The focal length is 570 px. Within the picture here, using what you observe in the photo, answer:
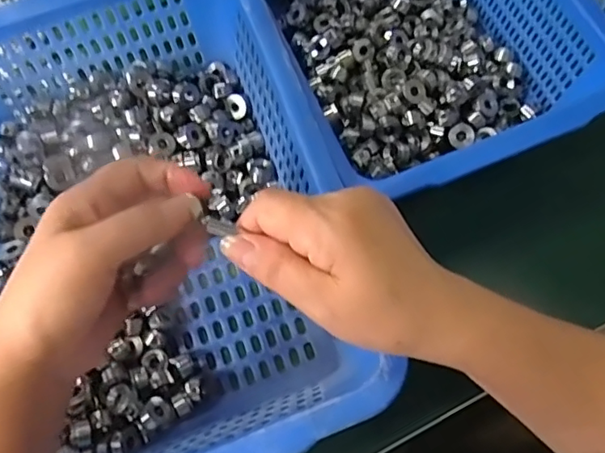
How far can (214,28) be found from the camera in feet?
1.55

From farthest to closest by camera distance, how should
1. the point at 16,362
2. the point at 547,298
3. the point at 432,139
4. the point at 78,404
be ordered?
the point at 547,298, the point at 432,139, the point at 78,404, the point at 16,362

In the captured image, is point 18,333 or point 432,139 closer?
point 18,333

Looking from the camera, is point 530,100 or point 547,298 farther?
point 547,298

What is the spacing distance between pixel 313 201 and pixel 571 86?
274 millimetres

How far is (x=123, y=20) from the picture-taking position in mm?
442

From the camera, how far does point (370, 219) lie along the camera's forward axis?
0.27 meters

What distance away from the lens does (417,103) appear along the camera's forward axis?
1.435 ft

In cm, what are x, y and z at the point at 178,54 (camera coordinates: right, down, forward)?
(-10.6, -14.8, 48.0)

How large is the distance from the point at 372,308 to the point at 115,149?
266mm

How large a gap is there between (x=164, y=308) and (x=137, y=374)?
0.05 metres

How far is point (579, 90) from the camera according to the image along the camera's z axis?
427 millimetres

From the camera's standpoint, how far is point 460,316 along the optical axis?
10.87 inches

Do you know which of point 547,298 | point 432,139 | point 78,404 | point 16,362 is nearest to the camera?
point 16,362

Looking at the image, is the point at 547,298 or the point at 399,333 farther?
the point at 547,298

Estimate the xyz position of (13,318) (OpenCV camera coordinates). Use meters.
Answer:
(-0.137, 0.043, 0.274)

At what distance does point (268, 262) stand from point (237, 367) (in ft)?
0.56

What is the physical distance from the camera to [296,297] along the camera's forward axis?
0.900 feet

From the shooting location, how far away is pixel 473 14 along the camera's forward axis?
0.51 meters

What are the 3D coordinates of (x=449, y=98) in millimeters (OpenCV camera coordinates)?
(115, -101, 437)

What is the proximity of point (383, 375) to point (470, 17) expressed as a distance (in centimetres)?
35.7

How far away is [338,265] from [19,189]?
27.7 centimetres

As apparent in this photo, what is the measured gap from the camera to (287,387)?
16.12 inches
